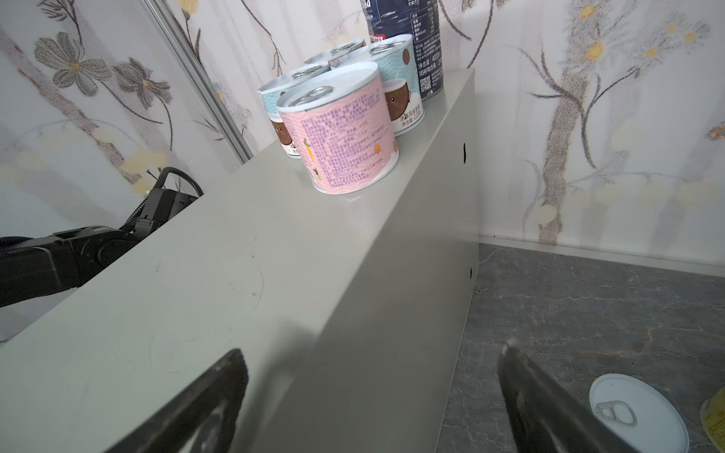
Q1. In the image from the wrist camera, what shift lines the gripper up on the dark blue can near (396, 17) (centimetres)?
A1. Shift it 2.6 cm right and 13.5 cm up.

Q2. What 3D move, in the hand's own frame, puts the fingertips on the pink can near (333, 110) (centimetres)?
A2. Move 2.1 cm left, 7.2 cm up and 10.2 cm forward.

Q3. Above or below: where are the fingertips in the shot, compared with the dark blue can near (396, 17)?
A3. The fingertips appear below the dark blue can near (396, 17) in the shot.

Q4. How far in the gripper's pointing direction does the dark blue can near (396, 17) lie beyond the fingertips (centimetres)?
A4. About 22.6 cm.

